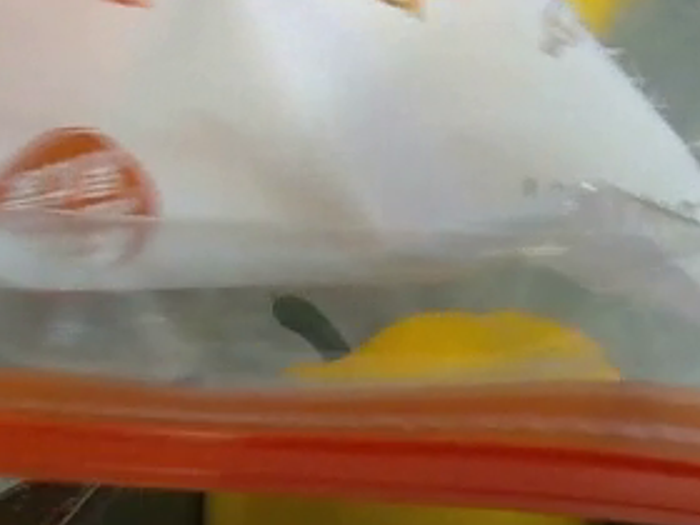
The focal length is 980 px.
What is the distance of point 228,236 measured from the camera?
4.88 inches

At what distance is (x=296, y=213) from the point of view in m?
0.124

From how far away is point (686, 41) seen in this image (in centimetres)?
27.0

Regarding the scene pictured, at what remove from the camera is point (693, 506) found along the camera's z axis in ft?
0.304

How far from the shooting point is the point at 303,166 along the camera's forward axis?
12.2 cm

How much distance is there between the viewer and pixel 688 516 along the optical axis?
0.093 m
